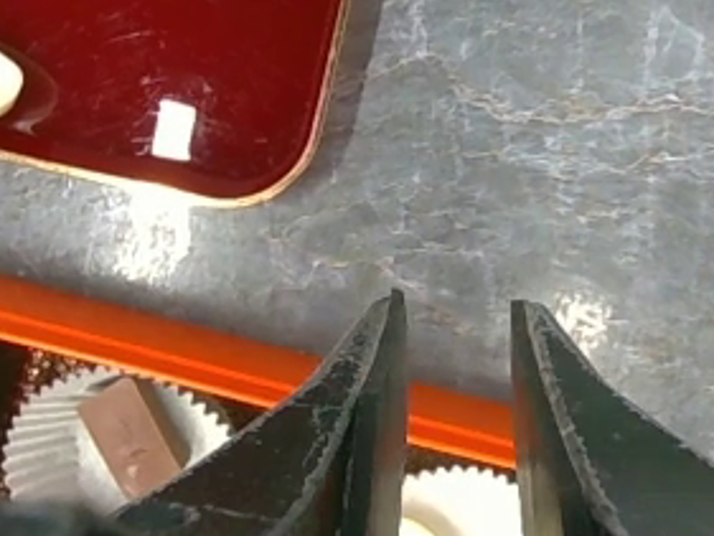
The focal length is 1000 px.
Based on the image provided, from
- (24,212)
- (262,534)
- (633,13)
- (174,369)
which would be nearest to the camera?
(262,534)

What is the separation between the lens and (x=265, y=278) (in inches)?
13.40

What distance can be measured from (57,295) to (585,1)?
0.655ft

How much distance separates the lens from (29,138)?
1.112 ft

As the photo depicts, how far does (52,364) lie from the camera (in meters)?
0.332

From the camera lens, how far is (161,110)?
1.101ft

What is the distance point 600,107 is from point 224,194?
12.7 centimetres

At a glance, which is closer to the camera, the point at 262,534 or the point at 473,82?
the point at 262,534

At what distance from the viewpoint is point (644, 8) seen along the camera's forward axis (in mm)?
318

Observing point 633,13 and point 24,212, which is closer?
point 633,13

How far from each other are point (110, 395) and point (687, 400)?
0.187 meters

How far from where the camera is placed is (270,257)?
1.114 ft

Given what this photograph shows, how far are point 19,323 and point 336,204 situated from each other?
0.340ft

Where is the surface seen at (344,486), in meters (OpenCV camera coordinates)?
(-0.001, 0.021, 0.101)

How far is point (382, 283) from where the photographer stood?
0.336 m

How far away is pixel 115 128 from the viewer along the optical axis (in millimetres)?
338

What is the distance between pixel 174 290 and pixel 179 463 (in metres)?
0.057

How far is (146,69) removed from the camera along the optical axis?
0.335 m

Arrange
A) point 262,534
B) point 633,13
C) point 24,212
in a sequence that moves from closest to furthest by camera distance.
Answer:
point 262,534 → point 633,13 → point 24,212

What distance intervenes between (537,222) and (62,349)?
0.497 feet

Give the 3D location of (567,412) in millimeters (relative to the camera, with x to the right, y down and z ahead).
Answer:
(22, 15, 101)

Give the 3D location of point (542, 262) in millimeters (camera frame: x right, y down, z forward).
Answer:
(62, -2, 330)
